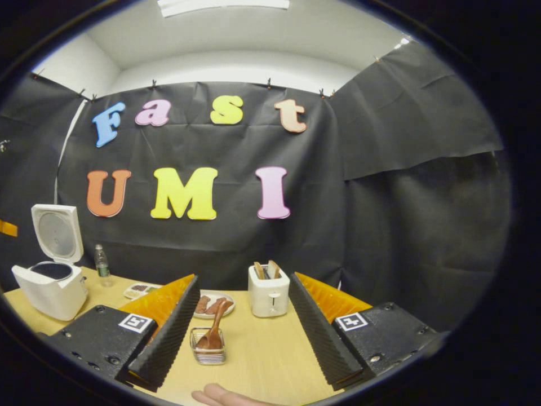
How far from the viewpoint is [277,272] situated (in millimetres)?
597

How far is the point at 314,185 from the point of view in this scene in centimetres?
100.5

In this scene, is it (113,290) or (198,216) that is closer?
(113,290)

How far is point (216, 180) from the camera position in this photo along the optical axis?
90.1cm

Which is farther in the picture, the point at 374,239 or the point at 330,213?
the point at 330,213

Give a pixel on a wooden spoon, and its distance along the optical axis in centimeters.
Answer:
(214, 328), 31.0 centimeters

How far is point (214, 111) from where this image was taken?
37.52 inches

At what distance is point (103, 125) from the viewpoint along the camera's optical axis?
705 millimetres

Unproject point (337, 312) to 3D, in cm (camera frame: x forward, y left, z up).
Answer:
(8.5, -4.4, -7.3)

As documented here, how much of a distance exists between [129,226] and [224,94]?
1.11 meters

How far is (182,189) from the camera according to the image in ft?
2.79

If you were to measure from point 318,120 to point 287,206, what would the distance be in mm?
698

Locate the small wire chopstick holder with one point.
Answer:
[208,354]

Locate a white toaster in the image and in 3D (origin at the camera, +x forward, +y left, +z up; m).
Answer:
(268,293), at (0.510, -0.005, -0.324)

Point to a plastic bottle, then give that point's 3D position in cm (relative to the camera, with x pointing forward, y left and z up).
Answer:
[101, 264], at (46.8, 69.5, -29.8)

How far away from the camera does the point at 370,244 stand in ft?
2.61

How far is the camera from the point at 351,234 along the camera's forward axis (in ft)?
3.04

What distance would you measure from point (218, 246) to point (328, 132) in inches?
40.46

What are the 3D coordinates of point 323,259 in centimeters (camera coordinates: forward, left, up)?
(95.6, -30.8, -35.4)

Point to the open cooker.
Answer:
(52, 284)

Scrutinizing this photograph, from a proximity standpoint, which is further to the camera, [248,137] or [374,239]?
[248,137]

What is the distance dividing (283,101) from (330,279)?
4.338 feet
